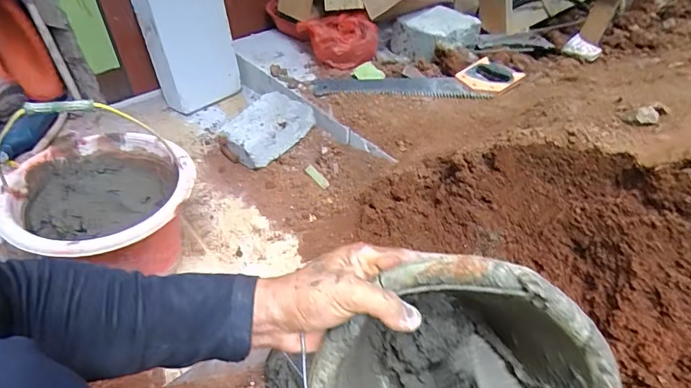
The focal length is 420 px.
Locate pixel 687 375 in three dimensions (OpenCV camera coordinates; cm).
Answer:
(42.9, 22.8, 53.3)

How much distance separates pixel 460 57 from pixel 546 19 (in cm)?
90.1

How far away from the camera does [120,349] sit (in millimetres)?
325

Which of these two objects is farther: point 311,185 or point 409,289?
point 311,185

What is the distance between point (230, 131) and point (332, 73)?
1.103ft

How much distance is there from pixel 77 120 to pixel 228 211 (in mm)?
538

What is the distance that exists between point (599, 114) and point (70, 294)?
72.9 cm

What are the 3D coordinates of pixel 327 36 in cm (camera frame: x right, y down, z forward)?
(-4.7, -41.7, 112.5)

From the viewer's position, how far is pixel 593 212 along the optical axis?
589 mm

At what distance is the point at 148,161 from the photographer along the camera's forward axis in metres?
0.793

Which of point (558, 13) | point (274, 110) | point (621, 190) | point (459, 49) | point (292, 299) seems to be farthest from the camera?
point (558, 13)

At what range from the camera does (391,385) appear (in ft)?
1.667

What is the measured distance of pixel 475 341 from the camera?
0.408m

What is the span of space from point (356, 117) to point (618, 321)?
2.142 ft

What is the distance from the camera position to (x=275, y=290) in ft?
1.118

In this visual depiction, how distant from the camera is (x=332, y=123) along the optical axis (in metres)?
1.027

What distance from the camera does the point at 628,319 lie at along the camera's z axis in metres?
0.562

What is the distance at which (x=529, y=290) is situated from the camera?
35.1cm

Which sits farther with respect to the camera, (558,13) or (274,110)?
(558,13)

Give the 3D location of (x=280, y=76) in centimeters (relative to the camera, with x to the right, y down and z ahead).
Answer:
(-17.6, -32.1, 115.5)

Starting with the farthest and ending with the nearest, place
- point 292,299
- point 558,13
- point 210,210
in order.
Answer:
point 558,13 > point 210,210 > point 292,299

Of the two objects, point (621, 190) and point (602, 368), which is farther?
point (621, 190)

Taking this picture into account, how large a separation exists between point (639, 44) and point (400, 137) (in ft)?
2.917
